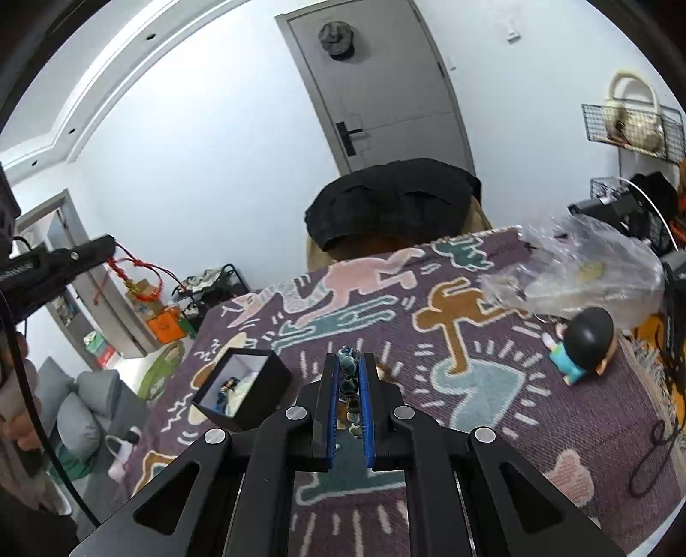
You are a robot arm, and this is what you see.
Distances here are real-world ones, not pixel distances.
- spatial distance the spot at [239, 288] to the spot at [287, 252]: 0.50 m.
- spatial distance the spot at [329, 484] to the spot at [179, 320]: 2.48 m.
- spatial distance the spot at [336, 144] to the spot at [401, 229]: 1.13 m.
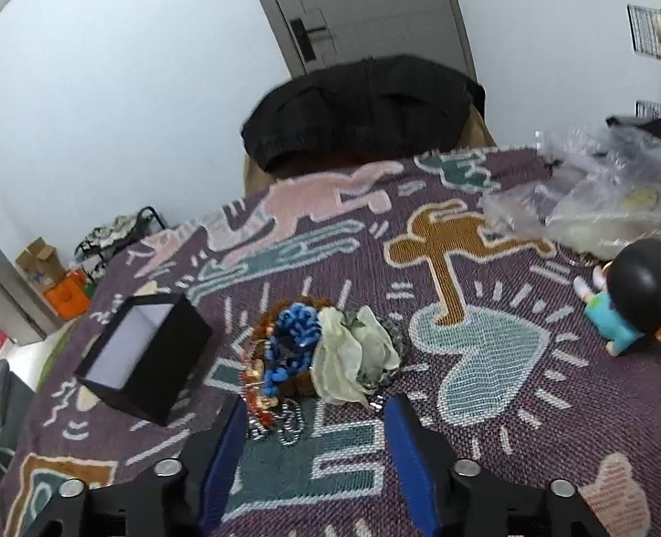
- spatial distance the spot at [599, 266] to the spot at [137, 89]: 1.95 m.
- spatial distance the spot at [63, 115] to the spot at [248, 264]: 1.98 m.
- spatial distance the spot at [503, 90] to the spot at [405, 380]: 1.49 m.
